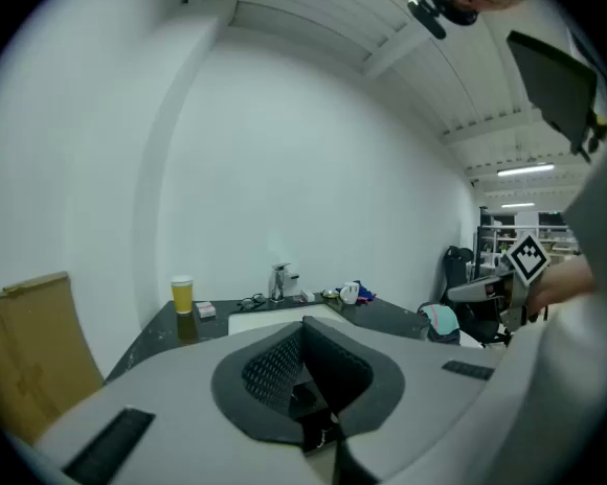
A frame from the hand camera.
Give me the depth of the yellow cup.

45.2 cm

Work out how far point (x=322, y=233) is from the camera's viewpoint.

84.3 cm

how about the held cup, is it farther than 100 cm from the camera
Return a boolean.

This photo doesn't show any held cup.

